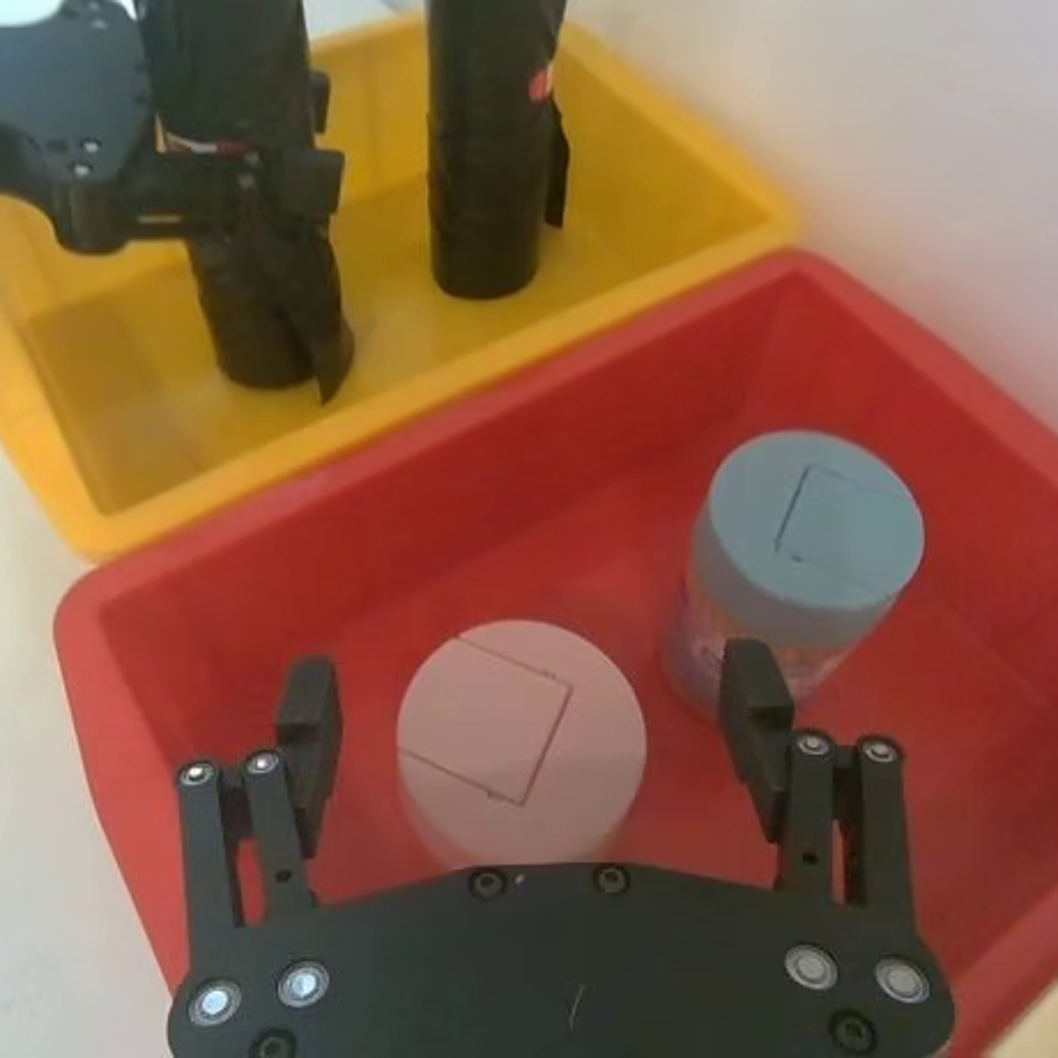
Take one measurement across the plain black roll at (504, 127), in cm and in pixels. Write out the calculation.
True size ≈ 4.8 cm
Endpoints: (428, 127), (562, 127)
Size in pixels = 562 - 428 = 134 px
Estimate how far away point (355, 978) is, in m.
0.106
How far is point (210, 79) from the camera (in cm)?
23.5
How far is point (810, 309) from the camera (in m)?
0.273
